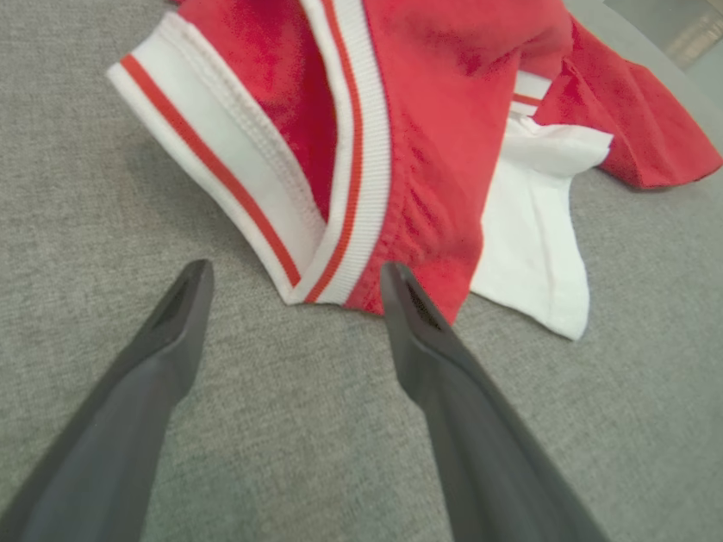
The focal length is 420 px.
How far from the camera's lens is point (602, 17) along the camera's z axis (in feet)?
1.553

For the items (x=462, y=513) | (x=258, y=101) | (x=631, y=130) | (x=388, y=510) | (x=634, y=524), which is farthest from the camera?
(x=631, y=130)

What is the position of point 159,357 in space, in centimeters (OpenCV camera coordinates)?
(-3.6, 1.6, 7.2)

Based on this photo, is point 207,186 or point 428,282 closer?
point 207,186

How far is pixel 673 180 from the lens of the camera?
269mm

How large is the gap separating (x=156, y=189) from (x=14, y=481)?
3.19 inches

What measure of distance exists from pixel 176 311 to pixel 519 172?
17.1 centimetres

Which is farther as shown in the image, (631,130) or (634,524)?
(631,130)

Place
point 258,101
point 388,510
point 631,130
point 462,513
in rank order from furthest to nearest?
1. point 631,130
2. point 388,510
3. point 258,101
4. point 462,513

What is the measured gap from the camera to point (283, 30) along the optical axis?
91 mm

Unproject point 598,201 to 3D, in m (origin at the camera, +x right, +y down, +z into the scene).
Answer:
(0.119, -0.036, 0.235)

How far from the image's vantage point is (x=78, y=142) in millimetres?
113

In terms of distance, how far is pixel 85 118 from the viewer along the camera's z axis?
0.385ft

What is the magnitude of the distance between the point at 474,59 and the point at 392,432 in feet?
0.369

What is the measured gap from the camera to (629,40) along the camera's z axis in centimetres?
46.8

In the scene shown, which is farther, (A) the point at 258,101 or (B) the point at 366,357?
(B) the point at 366,357

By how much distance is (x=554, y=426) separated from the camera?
0.154 meters

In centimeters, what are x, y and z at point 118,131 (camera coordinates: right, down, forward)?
(-7.6, -4.4, 12.1)

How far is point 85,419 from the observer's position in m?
0.059

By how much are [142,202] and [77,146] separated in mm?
27

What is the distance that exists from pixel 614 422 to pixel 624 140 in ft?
0.482

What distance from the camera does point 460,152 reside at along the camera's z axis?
127mm

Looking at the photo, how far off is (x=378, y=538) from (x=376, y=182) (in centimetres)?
8.9
